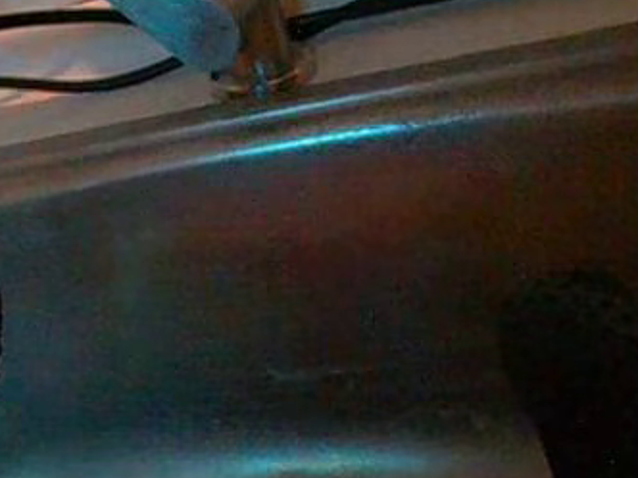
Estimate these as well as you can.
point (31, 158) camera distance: 316mm
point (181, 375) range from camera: 349mm
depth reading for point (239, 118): 305mm
